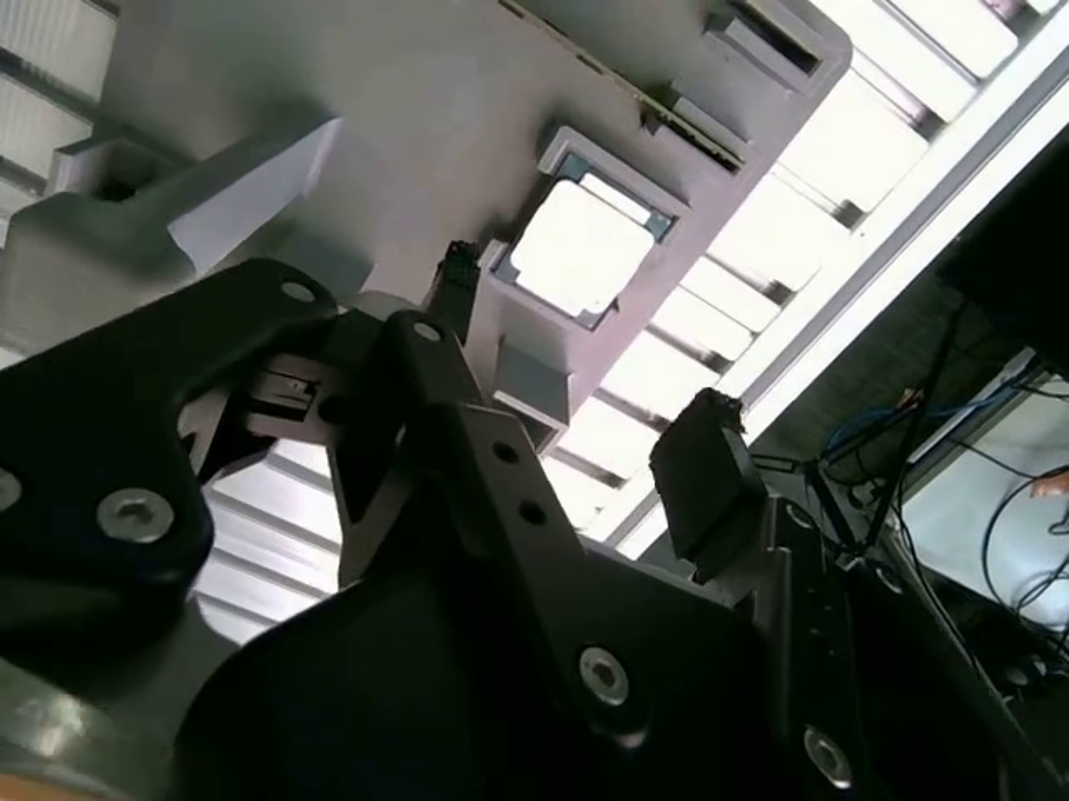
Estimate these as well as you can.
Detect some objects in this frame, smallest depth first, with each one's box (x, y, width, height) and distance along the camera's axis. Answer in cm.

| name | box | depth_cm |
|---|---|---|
| white square part | [511, 180, 144, 137] | 24.6 |
| black cable | [1012, 554, 57, 62] | 136.4 |

